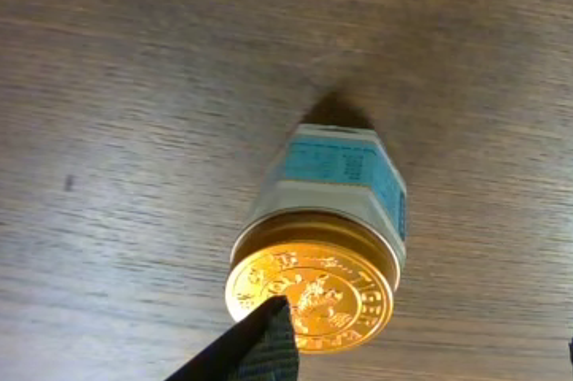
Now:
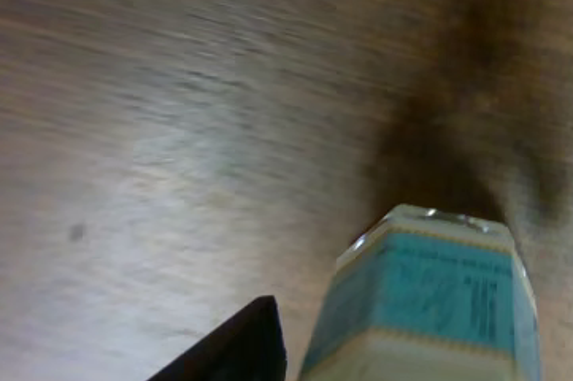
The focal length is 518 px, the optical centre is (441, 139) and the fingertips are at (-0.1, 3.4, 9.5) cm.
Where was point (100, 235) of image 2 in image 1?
[87, 182]
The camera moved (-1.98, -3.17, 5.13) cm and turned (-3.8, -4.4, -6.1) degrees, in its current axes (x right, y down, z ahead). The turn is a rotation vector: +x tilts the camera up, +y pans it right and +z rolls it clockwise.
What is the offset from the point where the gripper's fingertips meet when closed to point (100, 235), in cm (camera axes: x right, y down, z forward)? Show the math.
Same point in image 1: (87, 182)
Lens distortion: small
Without the rotation = (87, 182) rotated by (3.8, 4.4, 6.1) degrees = (142, 112)
Shift in y = 112 − 235 = -123 px
Pixels from centre = 112 − 139 = -27 px
Depth = (focal length × move down − pixels from centre × move ahead) ÷ shift = (518 × (-3.17) − (-27) × 5.13) ÷ (-123) = (-1642.06 − (-138.51)) ÷ (-123) = -1503.55 ÷ (-123) = 12.2 cm
Right of the camera = (x − centre x) × depth ÷ focal length = (100 − 441) × 12.2 ÷ 518 = -8.0 cm
Down from the camera = (y − centre y) × depth ÷ focal length = (235 − 139) × 12.2 ÷ 518 = 2.3 cm
From the fingertips = (right, down, depth) − fingertips = (-8.0, 2.3, 12.2) − (-0.1, 3.4, 9.5) = (-7.9, -1.1, 2.7) cm
Between the fingers? no
